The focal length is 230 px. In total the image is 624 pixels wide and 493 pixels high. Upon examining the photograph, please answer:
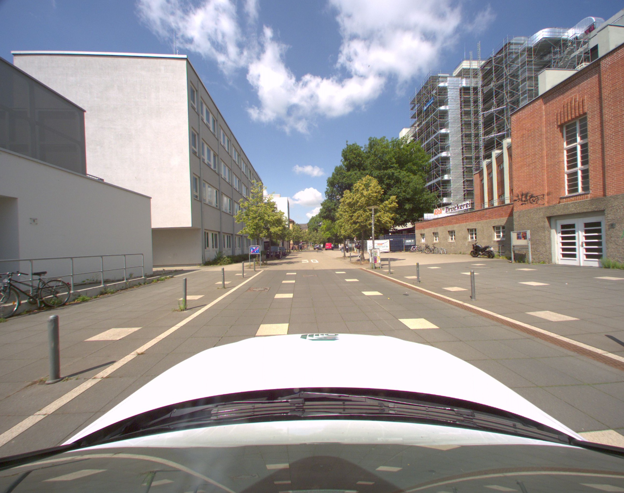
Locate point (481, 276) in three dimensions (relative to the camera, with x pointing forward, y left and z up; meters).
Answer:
(9.87, -7.00, -1.30)

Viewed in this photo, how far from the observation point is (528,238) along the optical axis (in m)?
12.9

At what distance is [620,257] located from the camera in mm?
9649

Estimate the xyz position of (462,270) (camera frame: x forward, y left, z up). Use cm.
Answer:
(1192, -747, -128)

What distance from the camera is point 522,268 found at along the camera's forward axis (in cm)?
1136

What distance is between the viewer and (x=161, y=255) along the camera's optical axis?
1930 cm

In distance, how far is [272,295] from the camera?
23.8 ft

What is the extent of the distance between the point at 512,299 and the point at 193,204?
19.7 meters

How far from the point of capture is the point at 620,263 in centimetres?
955

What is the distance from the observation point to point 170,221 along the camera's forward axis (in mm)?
17682

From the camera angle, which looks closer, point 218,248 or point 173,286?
point 173,286

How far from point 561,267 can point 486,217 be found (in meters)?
10.4

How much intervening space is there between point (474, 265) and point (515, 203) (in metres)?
4.78

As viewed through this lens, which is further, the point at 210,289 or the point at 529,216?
the point at 529,216

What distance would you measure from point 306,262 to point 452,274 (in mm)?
12204

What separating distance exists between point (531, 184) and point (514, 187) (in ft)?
3.31

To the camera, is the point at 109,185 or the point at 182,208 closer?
the point at 109,185

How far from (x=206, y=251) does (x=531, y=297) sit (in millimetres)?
21526

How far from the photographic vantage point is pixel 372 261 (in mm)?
14758

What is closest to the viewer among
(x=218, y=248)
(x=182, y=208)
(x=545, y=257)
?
(x=545, y=257)

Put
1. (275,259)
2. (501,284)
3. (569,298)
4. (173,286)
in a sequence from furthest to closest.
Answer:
1. (275,259)
2. (173,286)
3. (501,284)
4. (569,298)

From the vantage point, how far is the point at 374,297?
6.94m

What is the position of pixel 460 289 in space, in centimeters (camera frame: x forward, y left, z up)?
(753, -464, -142)
